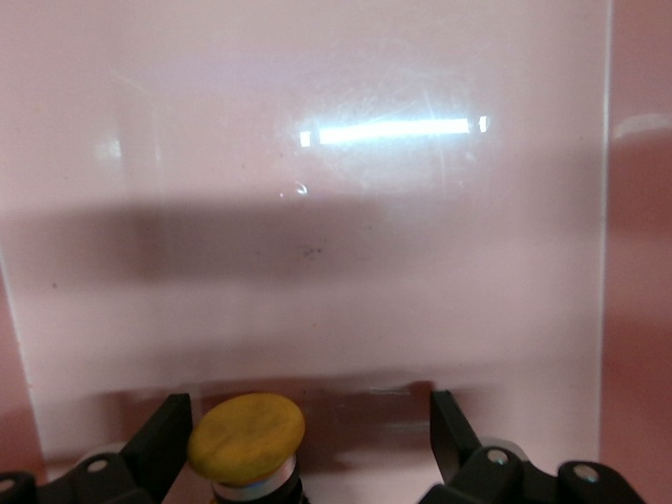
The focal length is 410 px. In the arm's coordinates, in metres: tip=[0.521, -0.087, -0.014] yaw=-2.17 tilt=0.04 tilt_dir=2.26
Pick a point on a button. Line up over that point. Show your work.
Button: pixel (247, 433)
Spot straight below the gripper: (311, 401)
Error right in the image ≈ -0.020 m
Error up in the image ≈ 0.006 m, after correcting for the viewing angle (in raw pixels, the point is below the landing spot)
Image right, in the arm's axes = (cos(yaw), sin(yaw)) = (cos(-2.17), sin(-2.17)) = (-0.564, -0.826)
Image up, in the arm's axes = (-sin(yaw), cos(yaw)) = (0.826, -0.564)
Move = error right × image right + error up × image up = -0.020 × (-0.564, -0.826) + 0.006 × (0.826, -0.564) = (0.016, 0.013) m
Goal = tip + move = (0.521, -0.087) + (0.016, 0.013) = (0.537, -0.074) m
Distance to move = √(0.016² + 0.013²) = 0.021 m
Lined up to begin with (within 0.02 m)? 0.021 ≥ 0.02, so no
